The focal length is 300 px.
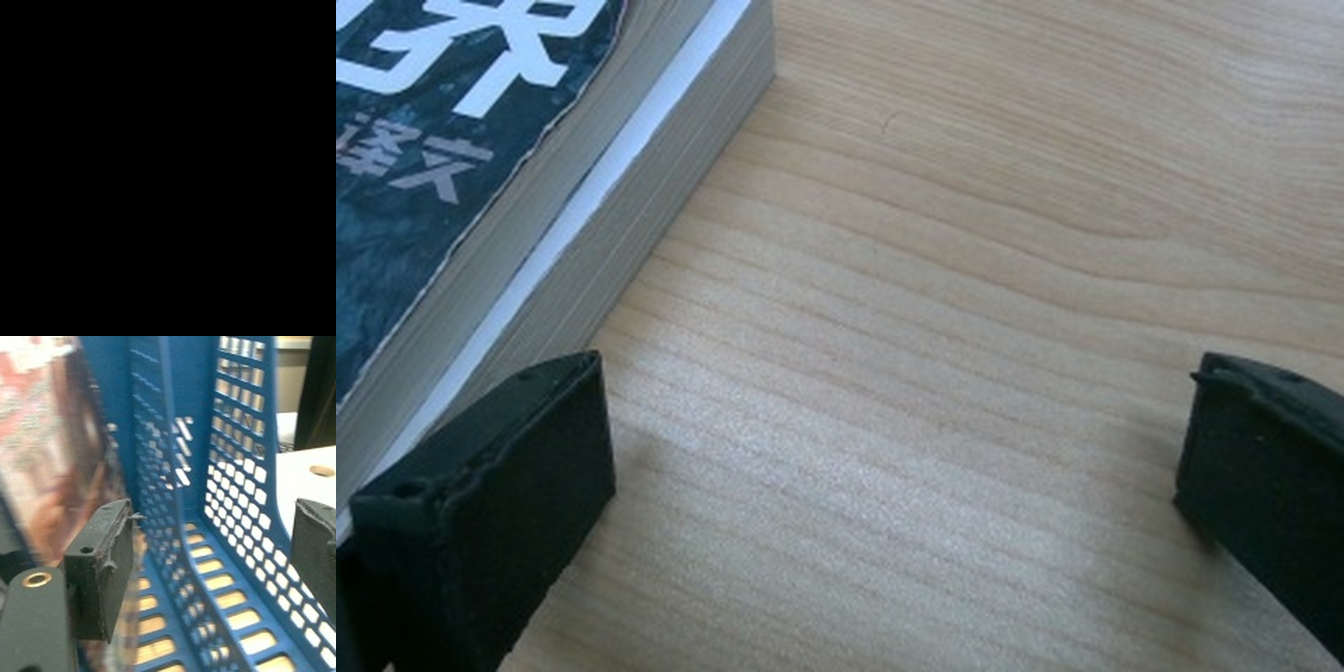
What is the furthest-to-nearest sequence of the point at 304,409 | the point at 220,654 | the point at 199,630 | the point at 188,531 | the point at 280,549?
the point at 304,409, the point at 188,531, the point at 280,549, the point at 199,630, the point at 220,654

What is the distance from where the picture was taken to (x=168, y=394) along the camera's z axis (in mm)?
198

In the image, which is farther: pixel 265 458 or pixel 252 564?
pixel 252 564

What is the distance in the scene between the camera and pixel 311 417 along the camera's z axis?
4.932 feet

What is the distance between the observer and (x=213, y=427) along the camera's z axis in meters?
0.318

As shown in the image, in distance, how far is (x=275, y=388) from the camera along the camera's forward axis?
219 millimetres

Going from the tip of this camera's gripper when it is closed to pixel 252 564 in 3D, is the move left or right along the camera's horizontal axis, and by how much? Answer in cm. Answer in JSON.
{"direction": "right", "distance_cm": 6.8}

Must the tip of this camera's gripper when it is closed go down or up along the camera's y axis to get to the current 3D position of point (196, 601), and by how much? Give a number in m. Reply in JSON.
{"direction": "down", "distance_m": 0.062}

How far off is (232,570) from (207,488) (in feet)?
0.329

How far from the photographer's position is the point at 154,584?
303 mm

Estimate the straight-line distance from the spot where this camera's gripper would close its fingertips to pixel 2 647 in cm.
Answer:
7.6

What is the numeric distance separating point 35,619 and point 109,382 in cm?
25.5

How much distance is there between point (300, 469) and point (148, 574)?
36.1 centimetres

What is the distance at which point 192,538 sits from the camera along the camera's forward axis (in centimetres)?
36.4

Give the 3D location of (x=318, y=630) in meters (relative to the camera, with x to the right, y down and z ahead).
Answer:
(0.112, 0.094, 0.219)

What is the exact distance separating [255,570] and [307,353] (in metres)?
1.725

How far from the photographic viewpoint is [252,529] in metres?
0.279

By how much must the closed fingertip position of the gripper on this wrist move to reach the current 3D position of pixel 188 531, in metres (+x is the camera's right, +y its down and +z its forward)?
(0.010, 0.027, 0.261)

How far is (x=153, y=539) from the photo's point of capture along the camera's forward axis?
0.300m

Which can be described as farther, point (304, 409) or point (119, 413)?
point (304, 409)

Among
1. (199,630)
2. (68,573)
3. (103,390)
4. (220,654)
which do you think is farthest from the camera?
(103,390)

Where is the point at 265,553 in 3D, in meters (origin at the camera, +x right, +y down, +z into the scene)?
(0.086, 0.044, 0.264)

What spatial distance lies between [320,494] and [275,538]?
0.258 m

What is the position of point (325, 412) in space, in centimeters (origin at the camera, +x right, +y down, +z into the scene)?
(77.0, -44.8, 144.0)

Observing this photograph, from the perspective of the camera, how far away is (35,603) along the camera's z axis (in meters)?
0.061

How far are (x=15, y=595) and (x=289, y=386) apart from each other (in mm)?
1919

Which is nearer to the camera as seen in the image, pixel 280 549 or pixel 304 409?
pixel 280 549
